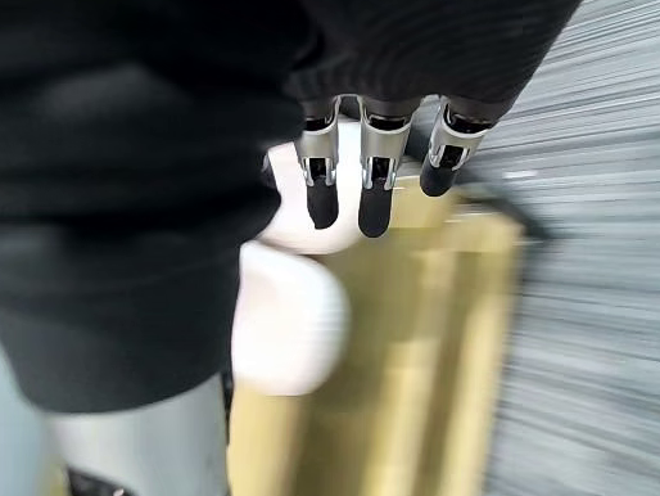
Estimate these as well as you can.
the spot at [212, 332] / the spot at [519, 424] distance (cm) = 60.6
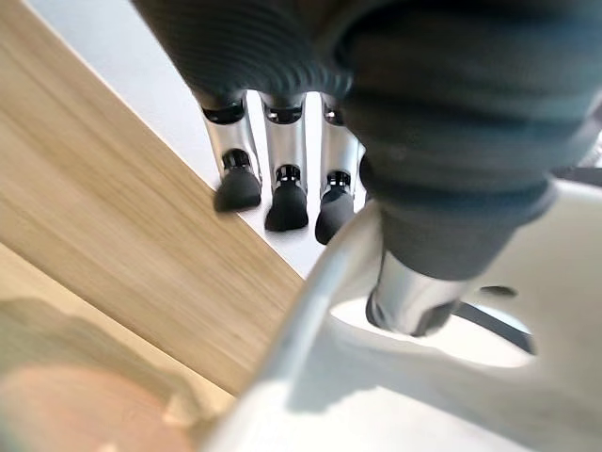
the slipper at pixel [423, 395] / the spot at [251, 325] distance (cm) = 7.6
